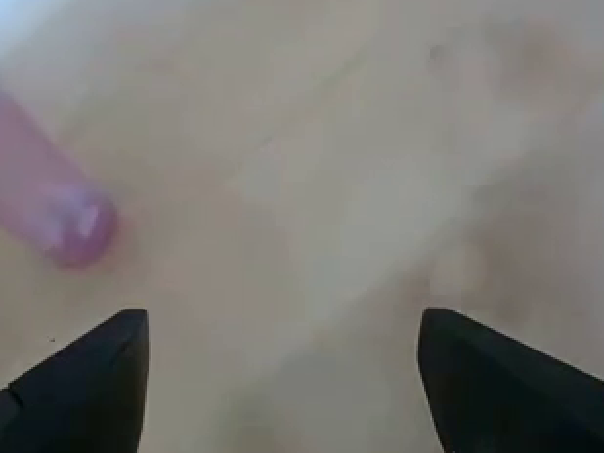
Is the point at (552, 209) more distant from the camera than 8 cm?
yes

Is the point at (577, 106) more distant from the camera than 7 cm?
yes

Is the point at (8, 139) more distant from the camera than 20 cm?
no

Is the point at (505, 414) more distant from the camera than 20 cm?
no

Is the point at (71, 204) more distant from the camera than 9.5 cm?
yes

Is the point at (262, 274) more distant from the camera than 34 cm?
no

